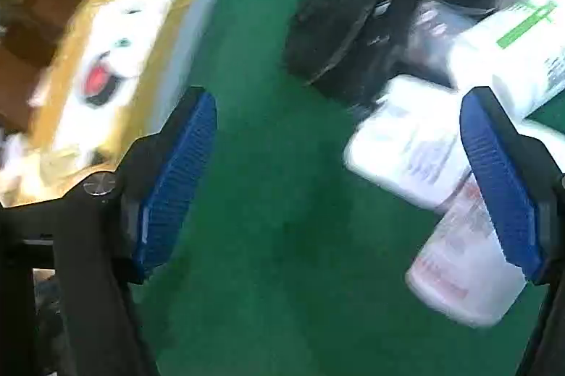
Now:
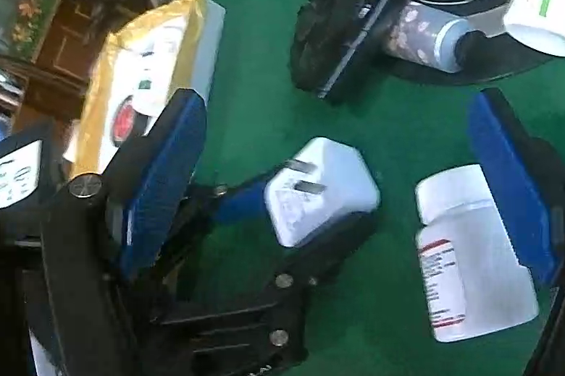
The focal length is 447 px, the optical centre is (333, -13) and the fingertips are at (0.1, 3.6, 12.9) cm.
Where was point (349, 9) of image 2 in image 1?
out of view
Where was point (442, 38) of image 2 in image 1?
[458, 44]
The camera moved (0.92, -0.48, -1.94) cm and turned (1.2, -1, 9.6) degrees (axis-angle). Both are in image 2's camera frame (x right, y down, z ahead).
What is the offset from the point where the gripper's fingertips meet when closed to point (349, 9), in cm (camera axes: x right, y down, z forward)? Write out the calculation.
Same point in image 1: out of view, so can't triangulate
Depth by eye ≈ 23.3 cm
Right of the camera = (x - centre x) · depth / focal length = (349 - 333) · 23.3 / 447 = 0.8 cm
Down from the camera = (y - centre y) · depth / focal length = (9 - (-13)) · 23.3 / 447 = 1.1 cm
Offset = (right, down, depth) - fingertips = (0.8, 1.1, 23.3) - (0.1, 3.6, 12.9) = (0.7, -2.5, 10.4) cm
If I closed now, would that point be between the fingertips? no
